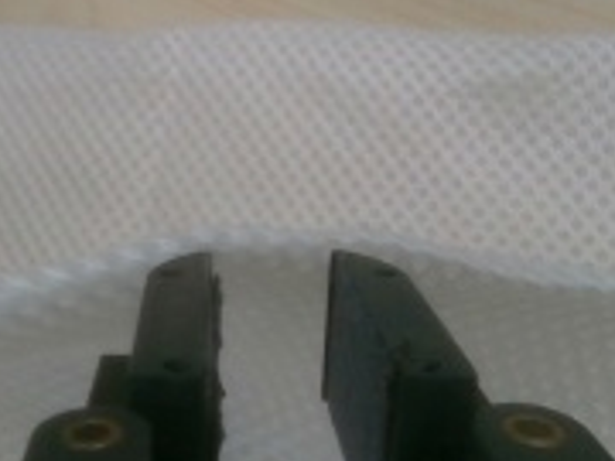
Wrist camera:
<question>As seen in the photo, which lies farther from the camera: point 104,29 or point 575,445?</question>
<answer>point 104,29</answer>
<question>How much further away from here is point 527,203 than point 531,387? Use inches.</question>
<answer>1.6 inches</answer>
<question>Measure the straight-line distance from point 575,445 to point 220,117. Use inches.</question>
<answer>5.4 inches</answer>
